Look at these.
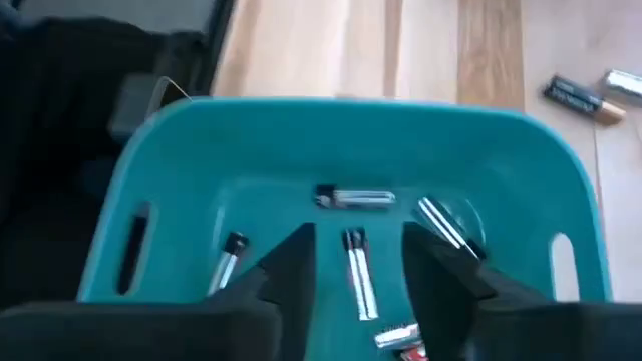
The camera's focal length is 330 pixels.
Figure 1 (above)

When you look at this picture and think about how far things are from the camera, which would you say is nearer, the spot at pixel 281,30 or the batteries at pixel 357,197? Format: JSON {"result": "batteries at pixel 357,197"}
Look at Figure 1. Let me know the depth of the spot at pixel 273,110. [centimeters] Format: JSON {"result_cm": 15.9}
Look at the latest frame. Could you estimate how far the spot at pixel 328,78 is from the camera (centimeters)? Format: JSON {"result_cm": 25.1}
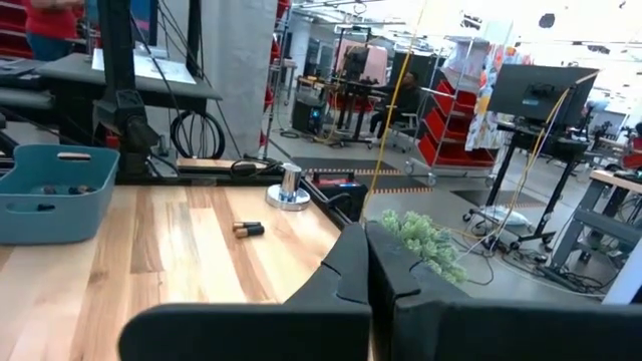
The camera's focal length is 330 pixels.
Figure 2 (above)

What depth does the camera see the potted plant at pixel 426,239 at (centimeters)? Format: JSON {"result_cm": 38.8}
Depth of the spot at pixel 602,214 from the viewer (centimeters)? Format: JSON {"result_cm": 243.9}
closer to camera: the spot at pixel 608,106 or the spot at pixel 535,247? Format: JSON {"result": "spot at pixel 535,247"}
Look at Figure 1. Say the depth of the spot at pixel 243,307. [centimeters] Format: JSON {"result_cm": 5.6}
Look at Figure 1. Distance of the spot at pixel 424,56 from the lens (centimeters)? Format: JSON {"result_cm": 24.6}
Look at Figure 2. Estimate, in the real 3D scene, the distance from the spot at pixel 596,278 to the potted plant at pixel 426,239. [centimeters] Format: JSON {"result_cm": 309.8}
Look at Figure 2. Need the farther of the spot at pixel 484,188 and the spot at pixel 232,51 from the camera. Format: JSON {"result": "spot at pixel 484,188"}
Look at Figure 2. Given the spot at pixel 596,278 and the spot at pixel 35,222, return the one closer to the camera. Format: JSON {"result": "spot at pixel 35,222"}
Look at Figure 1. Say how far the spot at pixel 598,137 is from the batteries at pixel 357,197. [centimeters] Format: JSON {"result_cm": 16.5}
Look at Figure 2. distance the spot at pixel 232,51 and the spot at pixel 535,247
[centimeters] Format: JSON {"result_cm": 304.8}
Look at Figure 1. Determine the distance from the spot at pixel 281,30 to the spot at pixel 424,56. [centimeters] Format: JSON {"result_cm": 11.9}
